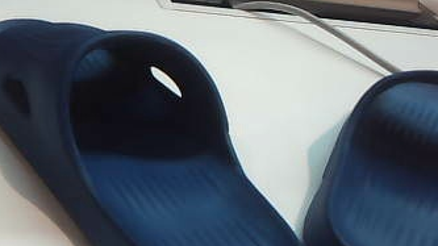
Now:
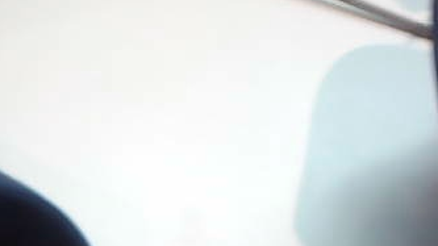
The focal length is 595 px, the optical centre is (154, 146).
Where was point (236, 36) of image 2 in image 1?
[336, 85]
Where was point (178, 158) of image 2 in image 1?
[282, 131]
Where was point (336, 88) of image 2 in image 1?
hidden
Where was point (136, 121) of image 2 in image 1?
[255, 106]
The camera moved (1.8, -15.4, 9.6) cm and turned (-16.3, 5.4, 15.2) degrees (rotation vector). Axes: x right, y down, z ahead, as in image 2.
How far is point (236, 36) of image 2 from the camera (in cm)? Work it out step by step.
Same point in image 1: (336, 85)
Lens distortion: small
Without the rotation = (336, 85) rotated by (16.3, -5.4, -15.2) degrees = (242, -133)
Disparity in y = -133 − 36 = -169 px
Pixels from centre = -133 − 146 = -279 px
Depth = (focal length × move down − pixels from centre × move ahead) ÷ disparity = (595 × (-15.4) − (-279) × 9.6) ÷ (-169) = (-9163 − (-2678.4)) ÷ (-169) = -6484.6 ÷ (-169) = 38.4 cm
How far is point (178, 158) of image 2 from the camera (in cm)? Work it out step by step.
Same point in image 1: (282, 131)
Lens distortion: small
Without the rotation = (282, 131) rotated by (16.3, -5.4, -15.2) degrees = (198, -69)
Disparity in y = -69 − 158 = -227 px
Pixels from centre = -69 − 146 = -215 px
Depth = (focal length × move down − pixels from centre × move ahead) ÷ disparity = (595 × (-15.4) − (-215) × 9.6) ÷ (-227) = (-9163 − (-2064)) ÷ (-227) = -7099 ÷ (-227) = 31.3 cm
